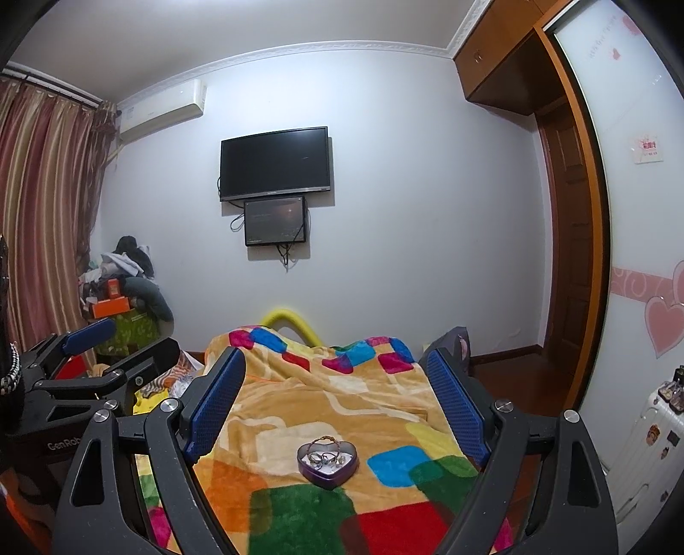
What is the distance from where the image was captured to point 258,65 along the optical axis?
1468 mm

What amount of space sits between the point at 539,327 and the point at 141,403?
2.641 meters

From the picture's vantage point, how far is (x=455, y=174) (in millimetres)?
1579

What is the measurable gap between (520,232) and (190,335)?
2651 mm

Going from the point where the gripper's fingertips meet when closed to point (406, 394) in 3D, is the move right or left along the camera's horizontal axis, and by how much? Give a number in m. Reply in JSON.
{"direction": "right", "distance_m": 0.223}

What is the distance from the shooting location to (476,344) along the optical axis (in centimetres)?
175.9

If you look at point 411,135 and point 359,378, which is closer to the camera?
point 359,378

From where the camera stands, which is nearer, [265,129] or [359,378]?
[359,378]

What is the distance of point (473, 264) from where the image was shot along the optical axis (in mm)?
1669

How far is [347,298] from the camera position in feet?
5.622

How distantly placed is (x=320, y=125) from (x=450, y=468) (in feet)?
6.090

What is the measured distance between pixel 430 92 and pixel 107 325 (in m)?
2.166

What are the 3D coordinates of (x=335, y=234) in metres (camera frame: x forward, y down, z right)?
(1.656, -0.306, 0.016)

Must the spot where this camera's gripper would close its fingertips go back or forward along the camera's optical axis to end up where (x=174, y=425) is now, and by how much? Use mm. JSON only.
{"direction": "back", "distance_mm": 61}

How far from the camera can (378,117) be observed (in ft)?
5.029

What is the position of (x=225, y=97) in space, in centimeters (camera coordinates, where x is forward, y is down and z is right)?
(151.2, -140.5, -81.5)

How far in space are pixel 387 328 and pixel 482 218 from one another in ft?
3.407

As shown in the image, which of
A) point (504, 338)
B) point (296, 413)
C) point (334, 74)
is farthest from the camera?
point (504, 338)

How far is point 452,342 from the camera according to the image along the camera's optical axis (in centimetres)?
150.7

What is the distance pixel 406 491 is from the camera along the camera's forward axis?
0.961 ft

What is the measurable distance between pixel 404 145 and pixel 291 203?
0.854 metres

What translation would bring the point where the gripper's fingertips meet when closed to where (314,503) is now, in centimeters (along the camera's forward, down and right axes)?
(15.9, 29.0, -2.8)

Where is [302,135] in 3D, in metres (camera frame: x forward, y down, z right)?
(1.492, -0.934, -0.193)

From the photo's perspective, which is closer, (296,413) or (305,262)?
(296,413)

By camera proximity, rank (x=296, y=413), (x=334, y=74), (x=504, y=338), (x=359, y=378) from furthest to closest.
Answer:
(x=504, y=338)
(x=334, y=74)
(x=359, y=378)
(x=296, y=413)

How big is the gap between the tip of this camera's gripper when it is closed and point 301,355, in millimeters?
885

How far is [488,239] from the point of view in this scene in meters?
1.639
